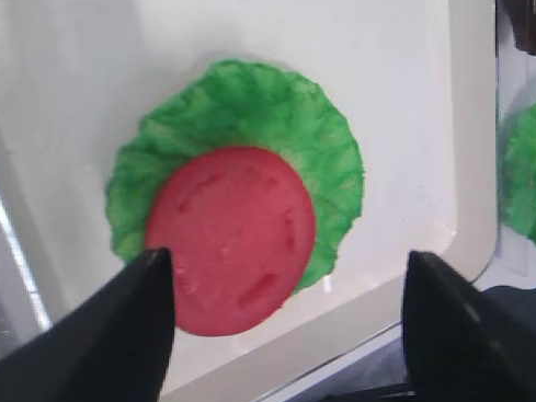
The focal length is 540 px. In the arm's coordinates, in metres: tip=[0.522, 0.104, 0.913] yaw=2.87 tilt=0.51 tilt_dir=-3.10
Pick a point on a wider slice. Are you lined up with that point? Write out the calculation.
Wider slice: at (232, 215)
Where the gripper would land: (158, 167)
Error right in the image ≈ 0.027 m
Error up in the image ≈ -0.022 m
Image right, in the arm's axes = (cos(yaw), sin(yaw)) = (cos(2.87), sin(2.87)) = (-0.963, 0.268)
Image up, in the arm's axes = (-sin(yaw), cos(yaw)) = (-0.268, -0.963)
Move = error right × image right + error up × image up = 0.027 × (-0.963, 0.268) + (-0.022) × (-0.268, -0.963) = (-0.020, 0.028) m
New position = tip + move = (0.522, 0.104) + (-0.020, 0.028) = (0.502, 0.132) m
Distance to move = √((-0.020)² + 0.028²) = 0.034 m
Lined up (within 0.02 m)? 0.034 ≥ 0.02, so no
